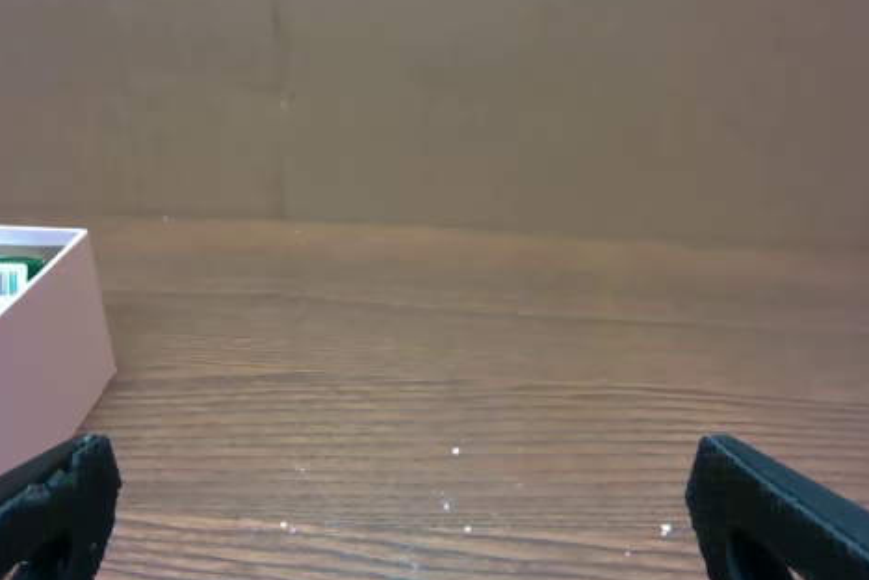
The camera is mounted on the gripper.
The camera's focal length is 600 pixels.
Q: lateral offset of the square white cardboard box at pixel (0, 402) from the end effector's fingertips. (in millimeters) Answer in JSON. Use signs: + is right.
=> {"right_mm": -182}
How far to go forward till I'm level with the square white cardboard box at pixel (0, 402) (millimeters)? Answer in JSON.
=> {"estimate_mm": 148}
